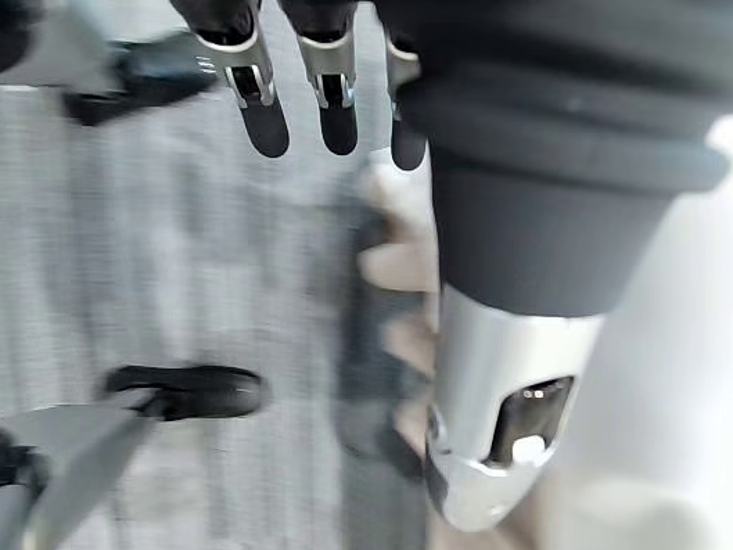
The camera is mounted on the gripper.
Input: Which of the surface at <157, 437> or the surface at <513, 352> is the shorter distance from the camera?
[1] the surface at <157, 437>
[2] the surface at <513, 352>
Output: [2] the surface at <513, 352>
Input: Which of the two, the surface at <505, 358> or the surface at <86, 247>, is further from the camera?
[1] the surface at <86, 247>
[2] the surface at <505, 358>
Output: [1] the surface at <86, 247>
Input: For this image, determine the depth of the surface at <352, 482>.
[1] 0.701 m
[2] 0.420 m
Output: [1] 0.701 m
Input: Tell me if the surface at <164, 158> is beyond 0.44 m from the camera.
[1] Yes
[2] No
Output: [1] Yes
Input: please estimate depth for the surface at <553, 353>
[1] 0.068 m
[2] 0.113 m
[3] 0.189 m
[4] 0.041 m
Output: [1] 0.068 m
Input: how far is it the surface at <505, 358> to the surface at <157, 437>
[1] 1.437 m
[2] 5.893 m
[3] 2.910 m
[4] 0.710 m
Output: [4] 0.710 m
